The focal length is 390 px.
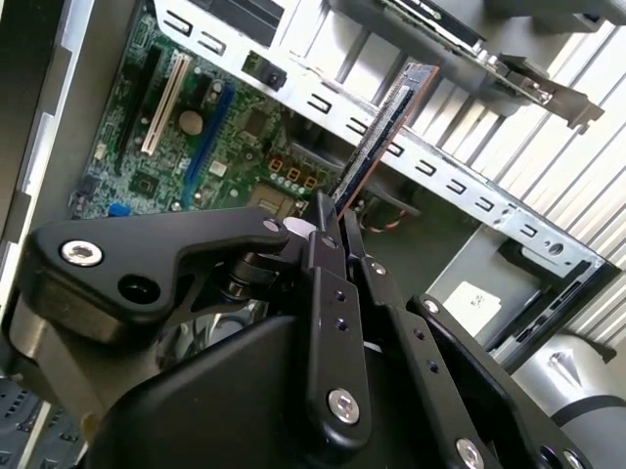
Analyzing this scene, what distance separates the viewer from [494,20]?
0.321m

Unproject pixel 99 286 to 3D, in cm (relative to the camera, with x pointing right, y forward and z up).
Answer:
(-3.5, 6.3, -0.9)

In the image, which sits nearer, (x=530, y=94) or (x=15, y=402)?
(x=530, y=94)

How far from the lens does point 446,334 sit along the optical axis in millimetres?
106

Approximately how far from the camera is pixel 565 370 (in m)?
0.479

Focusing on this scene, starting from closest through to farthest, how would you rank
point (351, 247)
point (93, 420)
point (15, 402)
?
1. point (93, 420)
2. point (351, 247)
3. point (15, 402)

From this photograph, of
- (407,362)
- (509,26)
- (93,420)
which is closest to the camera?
(93,420)

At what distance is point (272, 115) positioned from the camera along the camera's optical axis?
1.107 feet

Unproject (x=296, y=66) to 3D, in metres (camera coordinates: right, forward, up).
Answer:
(-0.007, 0.175, 0.076)

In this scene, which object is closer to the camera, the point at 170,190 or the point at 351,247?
the point at 351,247

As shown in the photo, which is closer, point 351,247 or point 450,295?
point 351,247

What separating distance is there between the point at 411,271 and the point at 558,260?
0.094 meters

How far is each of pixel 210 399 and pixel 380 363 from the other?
42 millimetres

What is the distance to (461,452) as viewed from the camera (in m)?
0.064

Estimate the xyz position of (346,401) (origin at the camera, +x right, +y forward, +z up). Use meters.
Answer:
(0.006, 0.065, -0.028)

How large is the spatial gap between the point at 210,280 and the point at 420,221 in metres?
0.231

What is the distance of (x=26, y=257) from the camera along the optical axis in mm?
63

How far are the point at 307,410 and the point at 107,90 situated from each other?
1.073 ft

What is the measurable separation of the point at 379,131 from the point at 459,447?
108 millimetres

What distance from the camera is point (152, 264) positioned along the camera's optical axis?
0.239 feet

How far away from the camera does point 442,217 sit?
279 mm

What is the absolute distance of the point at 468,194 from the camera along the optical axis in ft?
0.701

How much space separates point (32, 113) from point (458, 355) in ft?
0.662
